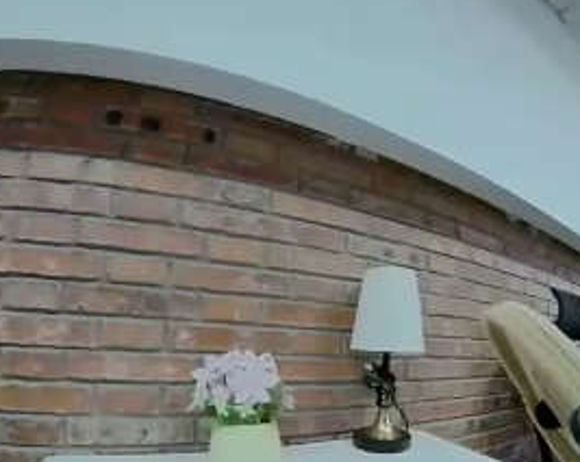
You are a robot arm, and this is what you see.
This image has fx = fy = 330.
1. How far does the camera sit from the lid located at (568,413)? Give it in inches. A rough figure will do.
5
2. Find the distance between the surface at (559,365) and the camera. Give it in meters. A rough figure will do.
0.14
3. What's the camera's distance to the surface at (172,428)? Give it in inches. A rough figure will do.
21
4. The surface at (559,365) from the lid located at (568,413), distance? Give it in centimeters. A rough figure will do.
3
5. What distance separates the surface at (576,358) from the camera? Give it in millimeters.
136
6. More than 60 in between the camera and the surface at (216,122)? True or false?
False.
